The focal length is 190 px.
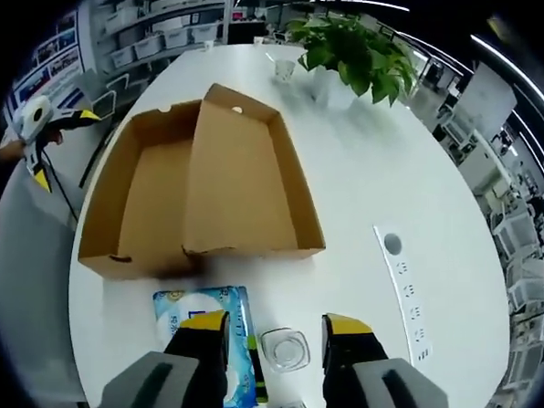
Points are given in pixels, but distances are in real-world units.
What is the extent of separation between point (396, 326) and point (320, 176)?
0.288 metres

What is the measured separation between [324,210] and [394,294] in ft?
0.591

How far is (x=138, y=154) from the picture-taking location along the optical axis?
12.67 inches

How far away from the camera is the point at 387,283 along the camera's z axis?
0.241 meters

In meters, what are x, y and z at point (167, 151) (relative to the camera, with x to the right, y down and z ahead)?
(-0.214, -0.114, 0.346)

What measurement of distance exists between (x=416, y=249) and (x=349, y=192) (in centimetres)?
17.4

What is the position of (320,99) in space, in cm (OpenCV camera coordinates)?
(14.3, -32.2, 51.0)

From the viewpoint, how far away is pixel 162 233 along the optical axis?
251 mm

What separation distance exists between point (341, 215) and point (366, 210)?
0.055 metres

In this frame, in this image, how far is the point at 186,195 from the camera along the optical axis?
18.4cm

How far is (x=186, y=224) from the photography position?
0.167 metres

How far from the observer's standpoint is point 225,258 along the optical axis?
0.242 m

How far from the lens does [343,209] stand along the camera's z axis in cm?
30.8

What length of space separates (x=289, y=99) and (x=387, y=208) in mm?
407

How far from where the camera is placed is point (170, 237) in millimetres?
248

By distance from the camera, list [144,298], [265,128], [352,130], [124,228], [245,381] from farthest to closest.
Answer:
[352,130], [265,128], [124,228], [144,298], [245,381]

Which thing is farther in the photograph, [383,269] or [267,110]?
[267,110]

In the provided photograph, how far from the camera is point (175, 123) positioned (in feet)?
1.086

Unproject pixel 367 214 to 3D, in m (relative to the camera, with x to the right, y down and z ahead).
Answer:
(0.166, 0.015, 0.308)

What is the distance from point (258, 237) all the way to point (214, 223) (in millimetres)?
57

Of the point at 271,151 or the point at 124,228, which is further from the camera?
the point at 271,151

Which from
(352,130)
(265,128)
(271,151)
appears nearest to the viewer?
(271,151)

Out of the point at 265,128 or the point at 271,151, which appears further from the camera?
the point at 265,128
